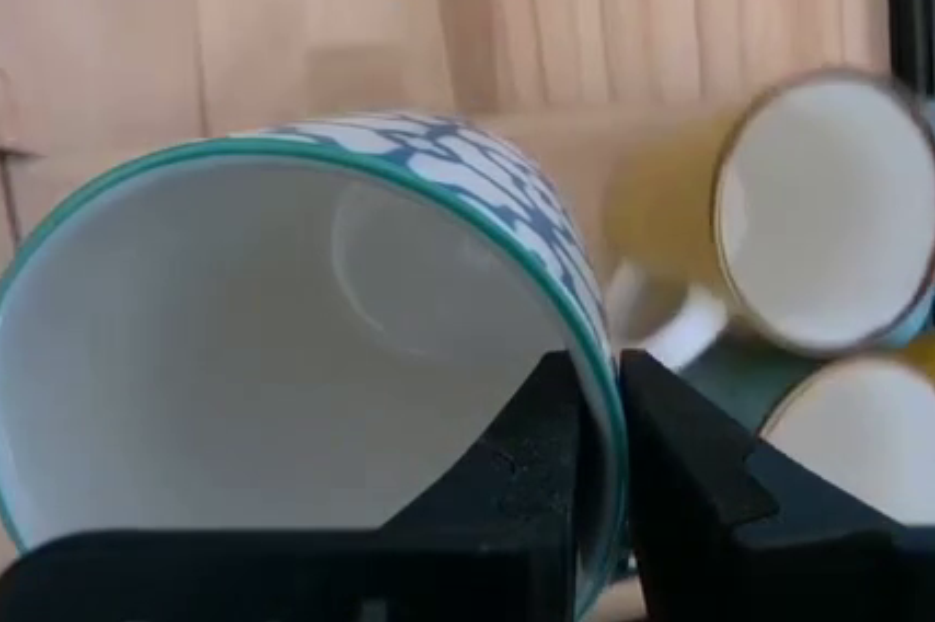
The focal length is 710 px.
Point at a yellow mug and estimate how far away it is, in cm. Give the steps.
Position in the image: (776, 204)
Edges: (767, 90), (786, 347)
Size in pixels = √((786 - 767)² + (347 - 90)²) = 258 px
True size ≈ 8.4 cm
Depth = focal length · true size / size in pixels = 710 · 8.4 / 258 = 23.1 cm
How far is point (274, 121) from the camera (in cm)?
33.4
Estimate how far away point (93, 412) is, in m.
0.102
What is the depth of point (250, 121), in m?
0.331
